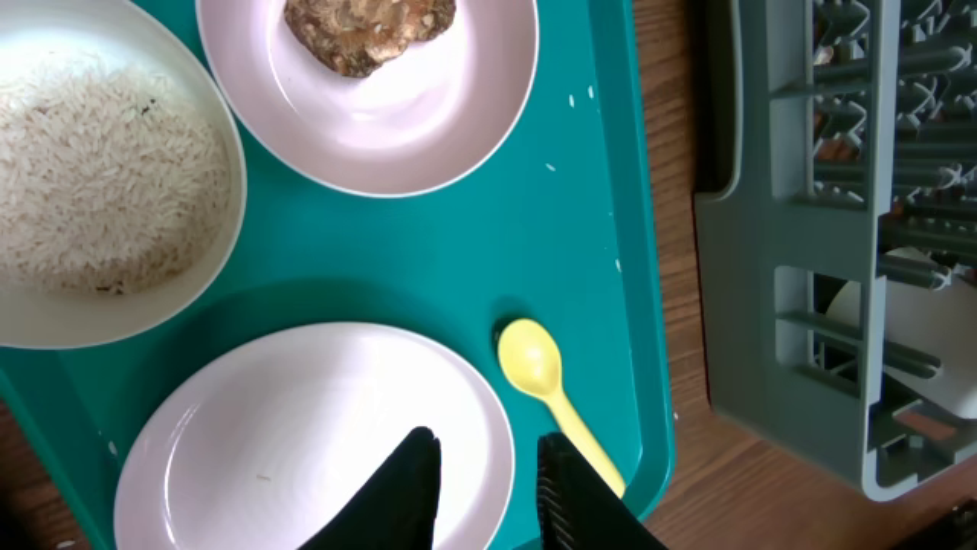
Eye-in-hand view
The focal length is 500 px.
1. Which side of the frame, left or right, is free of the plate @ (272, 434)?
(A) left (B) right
(B)
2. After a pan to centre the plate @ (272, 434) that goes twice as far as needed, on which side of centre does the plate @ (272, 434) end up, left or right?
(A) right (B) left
(A)
